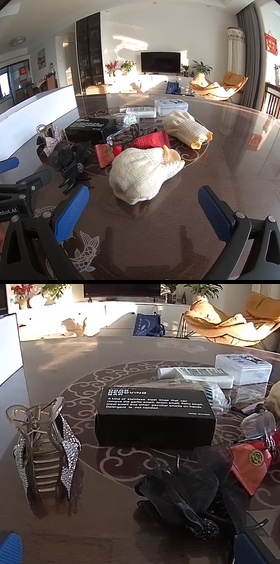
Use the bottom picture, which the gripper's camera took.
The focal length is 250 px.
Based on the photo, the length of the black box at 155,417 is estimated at 10.6 centimetres.
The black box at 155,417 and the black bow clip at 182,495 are 8.6 centimetres apart.
